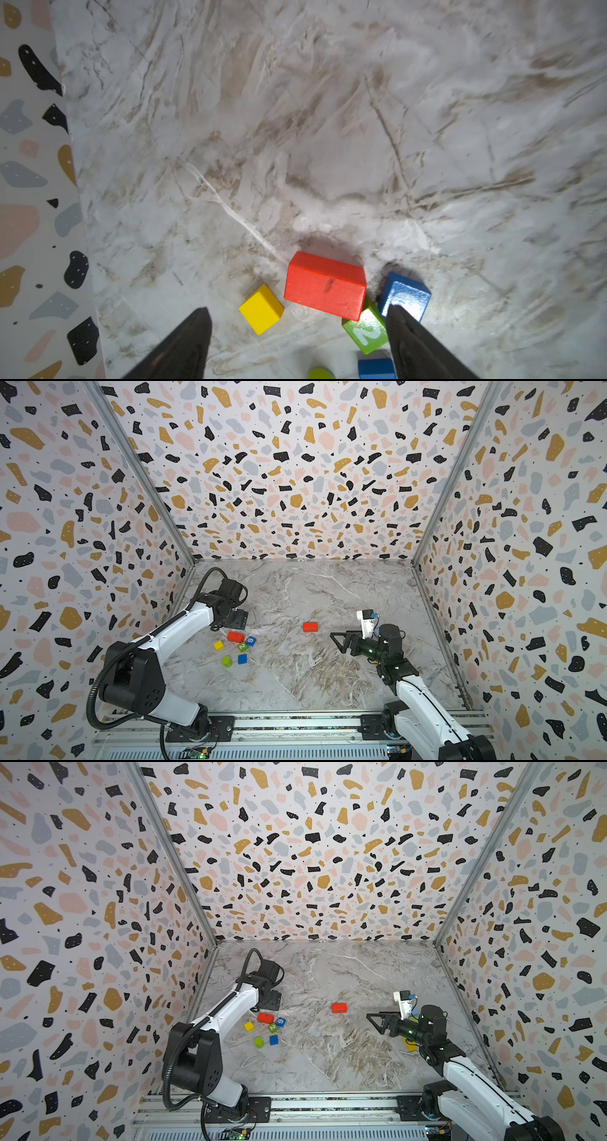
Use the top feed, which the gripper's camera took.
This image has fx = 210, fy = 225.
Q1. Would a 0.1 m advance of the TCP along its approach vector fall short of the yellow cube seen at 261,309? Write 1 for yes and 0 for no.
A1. 0

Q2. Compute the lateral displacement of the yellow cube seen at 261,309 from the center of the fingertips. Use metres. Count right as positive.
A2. -0.033

